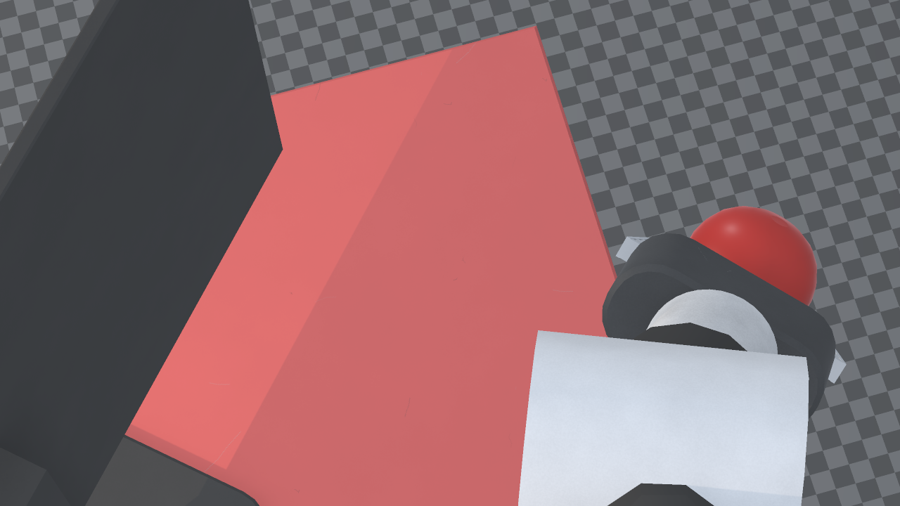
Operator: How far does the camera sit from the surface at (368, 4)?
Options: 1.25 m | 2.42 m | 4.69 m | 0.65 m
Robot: 2.42 m
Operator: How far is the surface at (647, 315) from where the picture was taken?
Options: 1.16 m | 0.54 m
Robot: 1.16 m
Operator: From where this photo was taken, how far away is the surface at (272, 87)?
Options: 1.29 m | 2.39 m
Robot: 2.39 m
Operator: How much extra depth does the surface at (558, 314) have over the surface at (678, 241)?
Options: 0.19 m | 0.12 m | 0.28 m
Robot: 0.28 m
